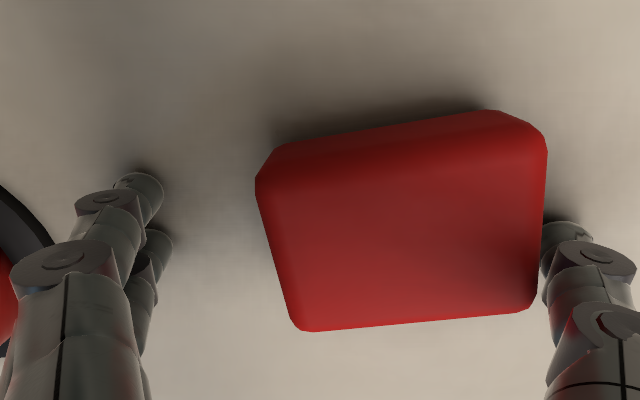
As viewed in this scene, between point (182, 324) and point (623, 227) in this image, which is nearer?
point (623, 227)

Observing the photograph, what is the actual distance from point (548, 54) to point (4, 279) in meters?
0.21

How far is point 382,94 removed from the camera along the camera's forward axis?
11.1 centimetres

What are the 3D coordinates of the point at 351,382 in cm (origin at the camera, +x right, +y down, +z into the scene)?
(1.5, 8.7, 16.6)

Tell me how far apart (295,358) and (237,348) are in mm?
27

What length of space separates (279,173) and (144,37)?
6.5 centimetres

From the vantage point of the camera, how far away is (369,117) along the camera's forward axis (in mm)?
114

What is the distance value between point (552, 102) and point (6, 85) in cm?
18.1

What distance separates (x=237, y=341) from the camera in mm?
159

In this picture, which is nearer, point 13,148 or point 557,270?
point 557,270

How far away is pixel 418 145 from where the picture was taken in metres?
0.09

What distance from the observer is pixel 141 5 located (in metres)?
0.10

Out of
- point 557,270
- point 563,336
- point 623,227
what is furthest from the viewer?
point 623,227

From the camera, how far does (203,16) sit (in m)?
0.10

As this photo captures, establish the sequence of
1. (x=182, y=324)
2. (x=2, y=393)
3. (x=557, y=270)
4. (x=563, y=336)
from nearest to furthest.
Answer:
(x=2, y=393)
(x=563, y=336)
(x=557, y=270)
(x=182, y=324)

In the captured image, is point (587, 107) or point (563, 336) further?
point (587, 107)

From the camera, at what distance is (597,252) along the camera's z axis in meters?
0.10

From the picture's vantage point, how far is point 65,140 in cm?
12.4

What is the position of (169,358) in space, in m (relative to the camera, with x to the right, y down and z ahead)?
(-0.073, 0.076, 0.167)

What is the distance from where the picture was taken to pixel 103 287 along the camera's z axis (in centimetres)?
6.6

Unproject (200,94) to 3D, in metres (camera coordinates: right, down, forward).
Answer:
(-0.040, -0.035, 0.115)

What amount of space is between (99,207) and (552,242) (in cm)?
13.7

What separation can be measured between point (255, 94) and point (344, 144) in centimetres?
3.8
